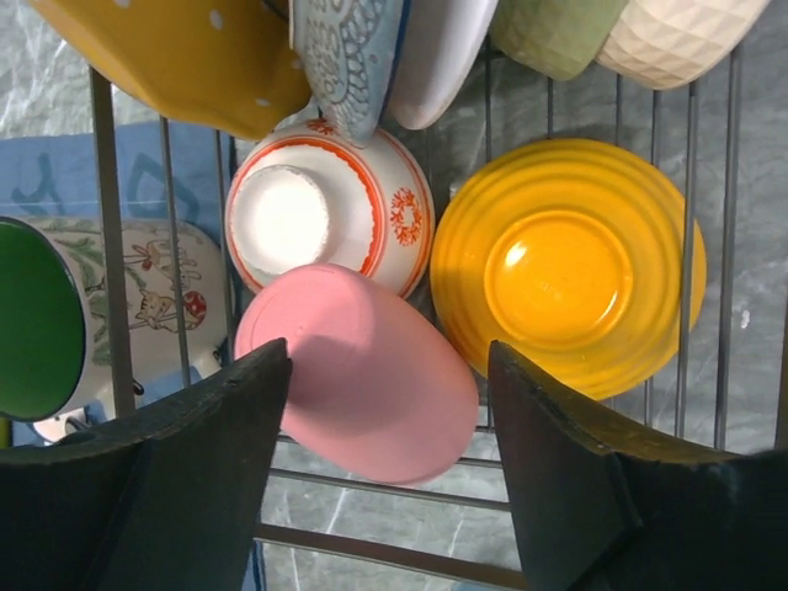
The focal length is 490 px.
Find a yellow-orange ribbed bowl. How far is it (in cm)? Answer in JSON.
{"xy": [557, 251], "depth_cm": 18.8}
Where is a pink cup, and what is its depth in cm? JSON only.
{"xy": [382, 400], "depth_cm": 16.4}
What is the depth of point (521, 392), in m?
0.102
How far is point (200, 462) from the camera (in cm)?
8.4
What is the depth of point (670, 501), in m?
0.049
